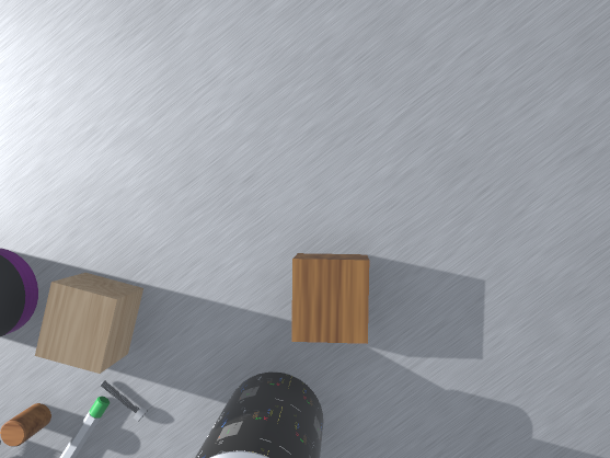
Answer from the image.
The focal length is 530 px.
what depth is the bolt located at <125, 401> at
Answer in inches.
14.3 inches
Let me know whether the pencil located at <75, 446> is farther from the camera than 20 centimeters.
yes
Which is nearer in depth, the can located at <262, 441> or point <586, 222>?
the can located at <262, 441>
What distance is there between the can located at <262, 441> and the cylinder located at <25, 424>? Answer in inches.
7.3 inches
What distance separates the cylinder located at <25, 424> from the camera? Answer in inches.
13.6 inches
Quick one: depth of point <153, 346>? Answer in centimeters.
36.5 centimeters
